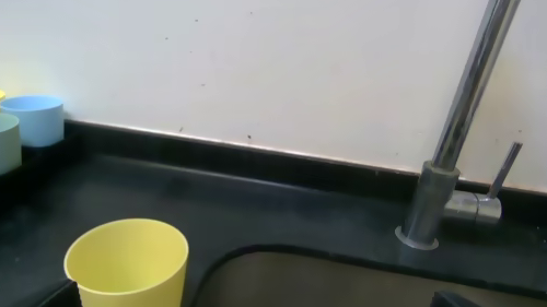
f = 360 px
Is the chrome tap at x=462, y=124 on the left or right of the gripper as seen in the photo? Reply in plain English.
With the gripper as reference, the chrome tap at x=462, y=124 sits to the right.

tcp to the chrome tap at x=462, y=124 along the approach axis, how far
Reply in plain English.
To be level with the chrome tap at x=462, y=124, the gripper must still advance 27.0 cm.

